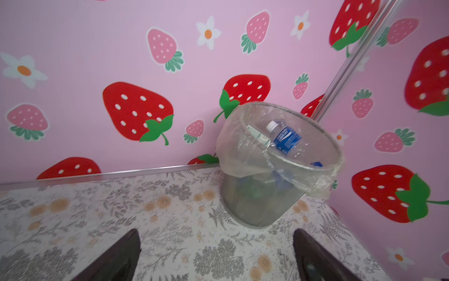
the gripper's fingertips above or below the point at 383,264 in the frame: above
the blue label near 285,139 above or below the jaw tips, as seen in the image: above
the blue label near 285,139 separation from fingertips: 0.381m
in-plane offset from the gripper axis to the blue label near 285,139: 0.180m to the right / 0.091m down
